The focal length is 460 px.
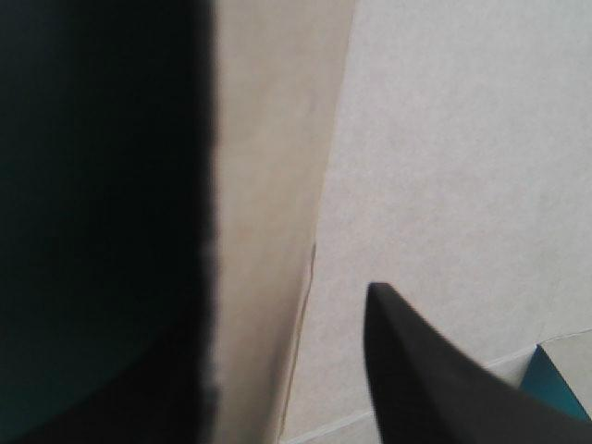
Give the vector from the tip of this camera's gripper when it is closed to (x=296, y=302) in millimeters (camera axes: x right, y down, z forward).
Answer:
(0, 6, 44)

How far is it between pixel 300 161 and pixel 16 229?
76 mm

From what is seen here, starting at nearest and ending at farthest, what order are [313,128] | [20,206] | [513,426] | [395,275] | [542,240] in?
[513,426] < [20,206] < [313,128] < [395,275] < [542,240]

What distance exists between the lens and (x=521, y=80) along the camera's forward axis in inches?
7.08

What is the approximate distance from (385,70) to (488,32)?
46mm

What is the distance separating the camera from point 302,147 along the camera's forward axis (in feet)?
0.455

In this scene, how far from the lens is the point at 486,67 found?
16.6 centimetres

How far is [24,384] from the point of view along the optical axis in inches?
4.73

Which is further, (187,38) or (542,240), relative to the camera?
(542,240)

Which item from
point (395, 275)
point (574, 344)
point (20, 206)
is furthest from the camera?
point (574, 344)

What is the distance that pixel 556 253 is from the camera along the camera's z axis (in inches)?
9.97

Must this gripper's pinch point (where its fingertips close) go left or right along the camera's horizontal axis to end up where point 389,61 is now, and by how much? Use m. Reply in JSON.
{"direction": "right", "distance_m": 0.029}

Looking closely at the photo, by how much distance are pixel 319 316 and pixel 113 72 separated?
0.112 metres

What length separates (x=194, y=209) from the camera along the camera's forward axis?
0.418ft

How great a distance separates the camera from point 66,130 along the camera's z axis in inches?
4.01

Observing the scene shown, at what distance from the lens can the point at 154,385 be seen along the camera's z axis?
0.244ft

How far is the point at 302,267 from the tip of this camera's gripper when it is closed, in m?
0.039

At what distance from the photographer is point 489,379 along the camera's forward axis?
0.245ft

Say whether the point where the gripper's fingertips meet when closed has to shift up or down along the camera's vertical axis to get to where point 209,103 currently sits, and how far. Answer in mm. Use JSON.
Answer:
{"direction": "up", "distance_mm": 56}

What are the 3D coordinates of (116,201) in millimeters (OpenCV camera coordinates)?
(-44, 0, 115)

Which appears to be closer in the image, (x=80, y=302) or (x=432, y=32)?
(x=80, y=302)

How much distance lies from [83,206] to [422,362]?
8.3cm

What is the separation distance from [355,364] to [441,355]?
0.400ft

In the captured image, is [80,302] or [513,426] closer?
[513,426]

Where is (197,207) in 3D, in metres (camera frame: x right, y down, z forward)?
(-0.026, 0.002, 0.128)

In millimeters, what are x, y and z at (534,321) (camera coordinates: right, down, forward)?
(142, 72, 271)

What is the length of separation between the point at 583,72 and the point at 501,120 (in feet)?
0.169
